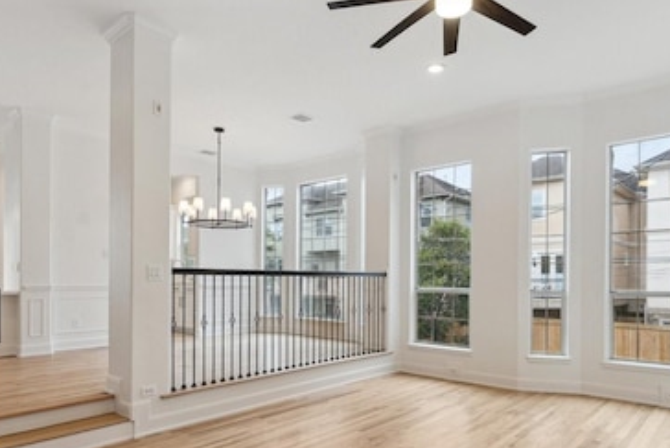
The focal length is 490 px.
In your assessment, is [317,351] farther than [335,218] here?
No

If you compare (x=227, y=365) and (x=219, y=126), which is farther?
(x=219, y=126)

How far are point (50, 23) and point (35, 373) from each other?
323cm

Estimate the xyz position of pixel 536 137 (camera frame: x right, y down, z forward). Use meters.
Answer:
(2.29, -0.95, 5.63)

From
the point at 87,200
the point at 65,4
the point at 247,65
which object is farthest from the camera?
the point at 87,200

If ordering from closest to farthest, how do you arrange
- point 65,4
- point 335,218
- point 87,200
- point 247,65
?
point 65,4 < point 247,65 < point 87,200 < point 335,218

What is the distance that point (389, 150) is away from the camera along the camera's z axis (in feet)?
22.0

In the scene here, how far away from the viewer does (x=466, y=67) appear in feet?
15.9

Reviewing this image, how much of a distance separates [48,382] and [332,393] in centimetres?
276

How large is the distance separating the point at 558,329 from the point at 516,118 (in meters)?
2.44

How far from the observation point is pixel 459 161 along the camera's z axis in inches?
245

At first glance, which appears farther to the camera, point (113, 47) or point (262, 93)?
point (262, 93)

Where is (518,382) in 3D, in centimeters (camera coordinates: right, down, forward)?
(208, 181, 535)

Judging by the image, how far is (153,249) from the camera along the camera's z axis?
3.90 meters

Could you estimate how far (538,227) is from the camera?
5590 millimetres

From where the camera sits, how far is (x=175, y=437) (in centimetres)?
371

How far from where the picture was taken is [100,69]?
4.94 meters

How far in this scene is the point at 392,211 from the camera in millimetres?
6594

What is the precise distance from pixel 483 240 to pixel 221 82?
3441 mm

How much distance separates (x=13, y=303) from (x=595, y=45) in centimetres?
682

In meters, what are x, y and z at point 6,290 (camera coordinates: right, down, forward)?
(-4.08, 0.85, 6.07)

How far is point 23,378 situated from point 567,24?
18.6 ft

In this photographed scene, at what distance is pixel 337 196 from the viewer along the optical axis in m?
8.45
